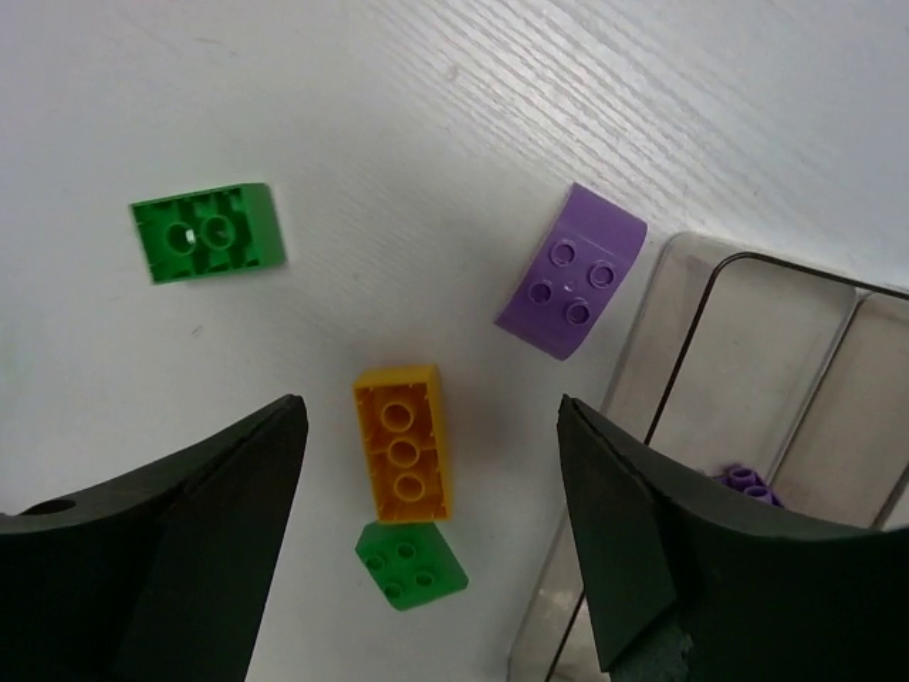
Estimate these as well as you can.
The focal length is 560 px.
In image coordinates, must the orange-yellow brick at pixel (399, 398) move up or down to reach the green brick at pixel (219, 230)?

up

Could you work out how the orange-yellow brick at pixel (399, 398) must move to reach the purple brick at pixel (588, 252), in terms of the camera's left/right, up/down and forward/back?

right: 6.9 centimeters; up: 5.4 centimeters; back: 2.4 centimeters

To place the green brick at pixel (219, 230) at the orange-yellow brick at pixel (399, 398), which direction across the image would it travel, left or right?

right

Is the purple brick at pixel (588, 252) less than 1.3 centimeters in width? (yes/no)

no

